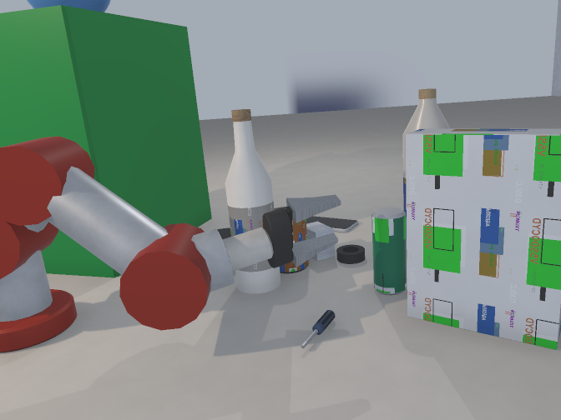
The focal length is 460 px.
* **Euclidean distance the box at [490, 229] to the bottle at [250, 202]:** 36.0 cm.
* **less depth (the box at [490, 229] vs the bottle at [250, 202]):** The box.
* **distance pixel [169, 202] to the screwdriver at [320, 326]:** 56.2 cm.
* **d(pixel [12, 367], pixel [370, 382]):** 46.9 cm.
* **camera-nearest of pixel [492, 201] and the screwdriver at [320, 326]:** Pixel [492, 201].
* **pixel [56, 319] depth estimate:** 70.0 cm.
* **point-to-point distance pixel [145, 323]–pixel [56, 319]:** 19.8 cm.
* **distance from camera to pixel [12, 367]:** 63.5 cm.
